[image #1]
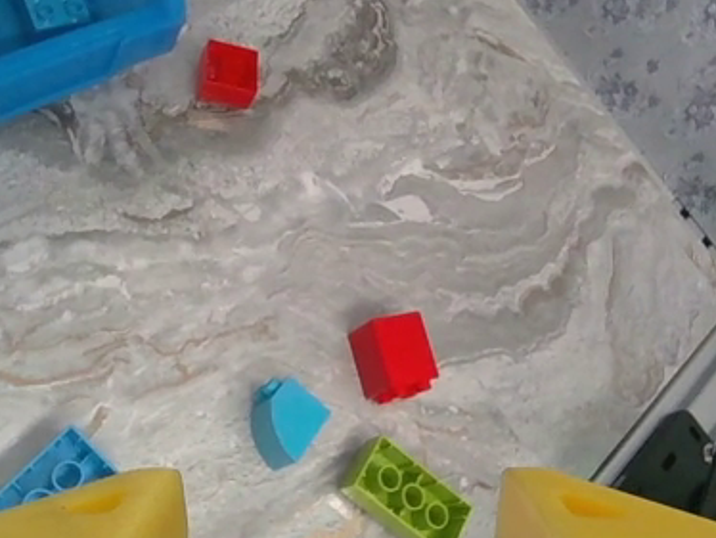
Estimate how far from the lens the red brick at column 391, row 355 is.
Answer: Approximately 40.6 cm
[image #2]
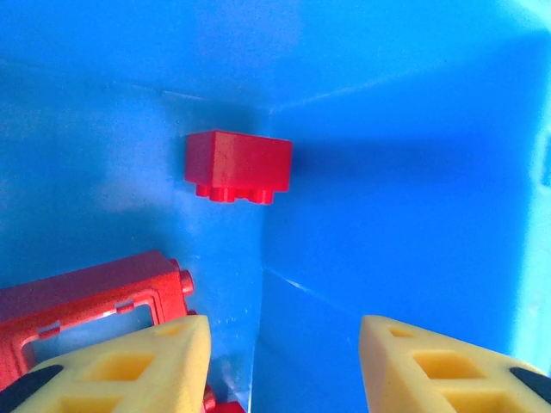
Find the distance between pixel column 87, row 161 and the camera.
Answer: Approximately 11.5 cm
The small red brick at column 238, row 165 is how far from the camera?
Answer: Approximately 11.5 cm
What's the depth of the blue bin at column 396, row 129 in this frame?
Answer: Approximately 9.6 cm
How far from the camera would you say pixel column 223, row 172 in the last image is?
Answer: Approximately 11.3 cm
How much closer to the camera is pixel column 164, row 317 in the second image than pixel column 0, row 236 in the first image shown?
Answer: 25.7 cm
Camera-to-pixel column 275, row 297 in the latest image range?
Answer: Approximately 14.8 cm
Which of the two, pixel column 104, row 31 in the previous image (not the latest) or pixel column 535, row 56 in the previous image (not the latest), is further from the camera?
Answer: Pixel column 535, row 56 in the previous image (not the latest)
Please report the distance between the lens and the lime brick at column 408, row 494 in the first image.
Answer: Approximately 40.3 cm
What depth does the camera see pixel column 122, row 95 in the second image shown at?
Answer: Approximately 11.8 cm
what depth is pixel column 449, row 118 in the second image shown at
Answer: Approximately 8.3 cm
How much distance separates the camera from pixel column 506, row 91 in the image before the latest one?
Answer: Approximately 57.2 cm
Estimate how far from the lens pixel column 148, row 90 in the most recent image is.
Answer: Approximately 12.2 cm
